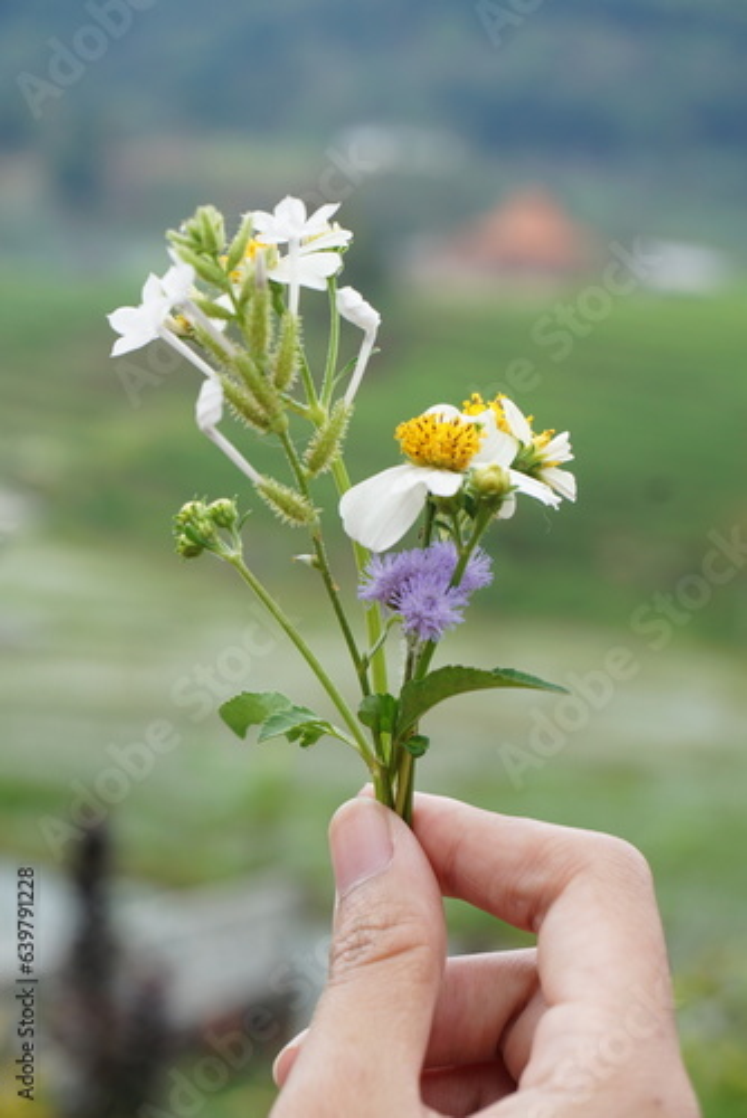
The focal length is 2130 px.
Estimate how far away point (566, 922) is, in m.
0.392
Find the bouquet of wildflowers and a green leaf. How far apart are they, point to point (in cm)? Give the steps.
Bouquet of wildflowers: pixel (374, 510), depth ~ 38.7 cm
Green leaf: pixel (459, 685), depth ~ 38.4 cm
Gap in the image plane ~ 3.5 cm
Depth gap = 38.7 - 38.4 = 0.3 cm
Distance = sqrt(gap in the image plane**2 + depth gap**2) = sqrt(3.5**2 + 0.3**2) = 3.5 cm
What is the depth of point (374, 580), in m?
0.398
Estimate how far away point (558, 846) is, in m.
0.407
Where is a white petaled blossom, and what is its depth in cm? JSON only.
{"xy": [435, 472], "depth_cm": 38.8}
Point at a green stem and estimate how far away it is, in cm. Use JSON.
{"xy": [325, 566], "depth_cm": 38.9}
